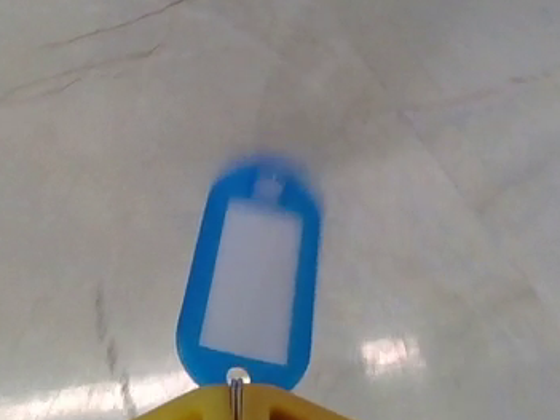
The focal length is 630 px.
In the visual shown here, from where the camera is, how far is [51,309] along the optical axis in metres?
0.133

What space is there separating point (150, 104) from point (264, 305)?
0.148 ft

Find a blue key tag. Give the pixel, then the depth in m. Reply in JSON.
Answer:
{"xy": [251, 273], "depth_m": 0.124}

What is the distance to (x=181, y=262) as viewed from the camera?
0.132 m

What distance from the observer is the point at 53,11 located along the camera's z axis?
11.4cm

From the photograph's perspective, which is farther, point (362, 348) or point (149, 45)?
point (362, 348)

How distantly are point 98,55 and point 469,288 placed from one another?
91 millimetres

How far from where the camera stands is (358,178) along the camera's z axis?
12.9cm

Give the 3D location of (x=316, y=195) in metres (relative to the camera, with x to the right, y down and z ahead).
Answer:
(0.007, -0.003, 0.129)

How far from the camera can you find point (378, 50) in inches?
4.75

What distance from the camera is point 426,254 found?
135 mm

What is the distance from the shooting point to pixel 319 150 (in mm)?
126

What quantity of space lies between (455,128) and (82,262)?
0.267 feet

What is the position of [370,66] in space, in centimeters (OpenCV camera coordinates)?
(1.7, -2.8, 12.2)

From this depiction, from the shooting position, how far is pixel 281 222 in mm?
127

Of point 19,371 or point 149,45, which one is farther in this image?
point 19,371
